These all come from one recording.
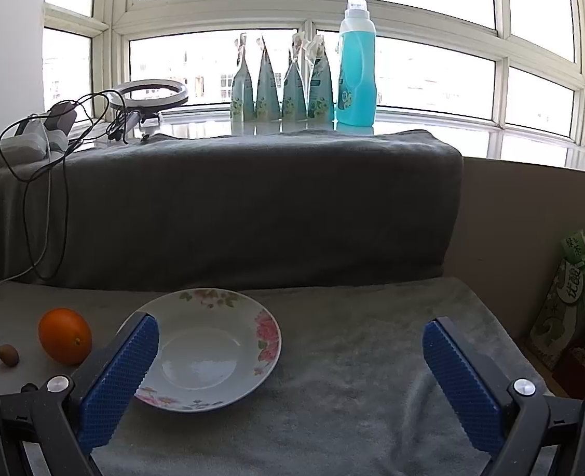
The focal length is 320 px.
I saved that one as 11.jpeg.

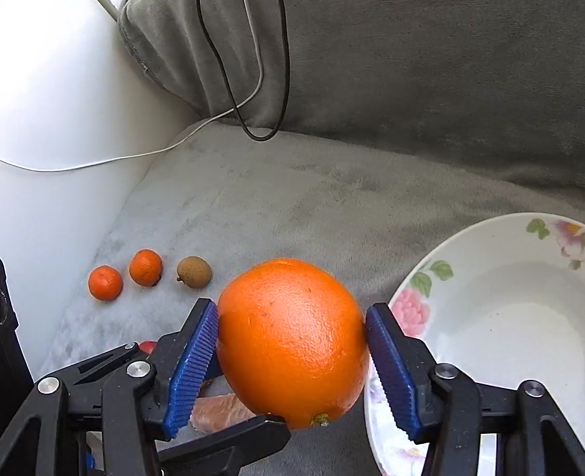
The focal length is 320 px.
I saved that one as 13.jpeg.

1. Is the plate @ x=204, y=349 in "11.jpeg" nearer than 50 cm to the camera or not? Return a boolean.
true
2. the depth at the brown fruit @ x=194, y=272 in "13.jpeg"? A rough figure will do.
That's 26 cm.
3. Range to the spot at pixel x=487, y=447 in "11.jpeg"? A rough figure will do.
Looks like 6 cm.
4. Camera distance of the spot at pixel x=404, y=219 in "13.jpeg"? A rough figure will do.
About 22 cm from the camera.
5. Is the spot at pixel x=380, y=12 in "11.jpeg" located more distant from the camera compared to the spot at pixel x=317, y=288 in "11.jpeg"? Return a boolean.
true
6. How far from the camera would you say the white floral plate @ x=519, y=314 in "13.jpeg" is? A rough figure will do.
15 cm from the camera.
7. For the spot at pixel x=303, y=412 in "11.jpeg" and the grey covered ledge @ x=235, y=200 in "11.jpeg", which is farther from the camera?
The grey covered ledge @ x=235, y=200 in "11.jpeg" is further away.
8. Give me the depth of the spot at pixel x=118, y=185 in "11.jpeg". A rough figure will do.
Roughly 38 cm.
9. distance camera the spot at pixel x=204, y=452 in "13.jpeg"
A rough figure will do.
Approximately 9 cm.
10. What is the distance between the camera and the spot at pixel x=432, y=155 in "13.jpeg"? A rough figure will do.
Depth: 25 cm.
